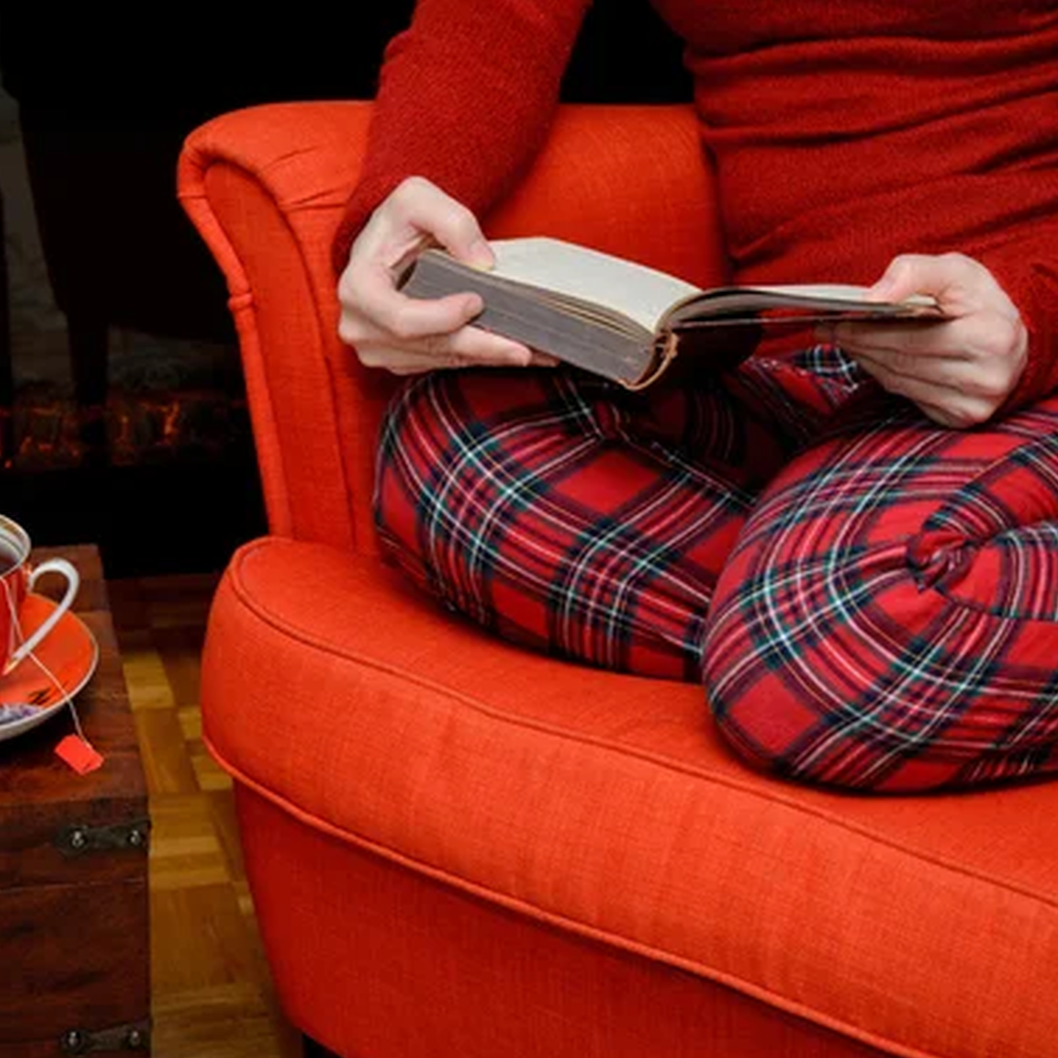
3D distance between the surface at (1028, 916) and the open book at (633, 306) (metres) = 0.3
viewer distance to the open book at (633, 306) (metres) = 1.3
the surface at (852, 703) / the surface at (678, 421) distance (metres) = 0.2
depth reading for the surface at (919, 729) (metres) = 1.3
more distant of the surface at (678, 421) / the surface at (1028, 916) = surface at (678, 421)
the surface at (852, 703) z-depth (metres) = 1.3
